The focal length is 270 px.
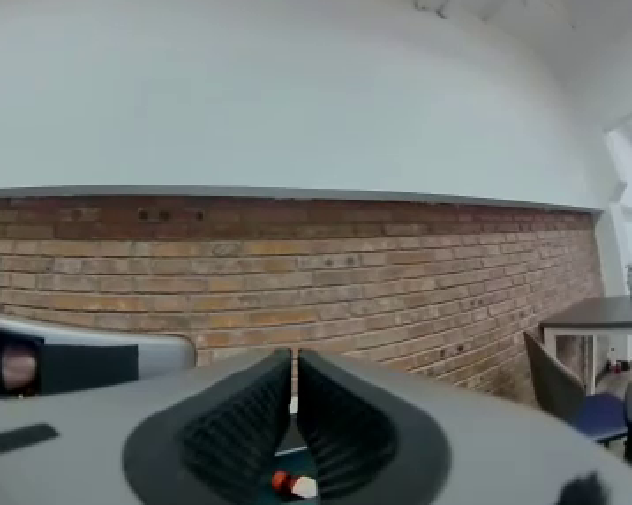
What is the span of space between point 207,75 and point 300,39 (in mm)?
470

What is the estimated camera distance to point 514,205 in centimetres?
128.0

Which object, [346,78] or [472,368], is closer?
[346,78]

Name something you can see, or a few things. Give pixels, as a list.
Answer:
- bottle (295,486)

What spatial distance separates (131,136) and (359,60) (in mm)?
1007

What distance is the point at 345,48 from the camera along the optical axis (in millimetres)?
1019

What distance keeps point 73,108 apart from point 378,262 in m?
1.269

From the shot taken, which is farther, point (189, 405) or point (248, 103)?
point (248, 103)

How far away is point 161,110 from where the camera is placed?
725mm

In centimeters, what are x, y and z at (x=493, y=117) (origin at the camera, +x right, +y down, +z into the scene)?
(104.9, -75.0, 128.7)

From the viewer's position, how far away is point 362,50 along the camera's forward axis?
3.449 ft

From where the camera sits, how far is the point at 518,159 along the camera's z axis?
129.2 centimetres

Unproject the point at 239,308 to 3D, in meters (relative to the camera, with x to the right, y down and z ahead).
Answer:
(-0.251, 0.187, 0.857)

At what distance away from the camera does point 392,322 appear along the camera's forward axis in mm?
1030

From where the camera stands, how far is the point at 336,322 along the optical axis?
0.956 metres

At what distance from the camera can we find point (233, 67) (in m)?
0.828

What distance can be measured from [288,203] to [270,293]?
1.085 feet
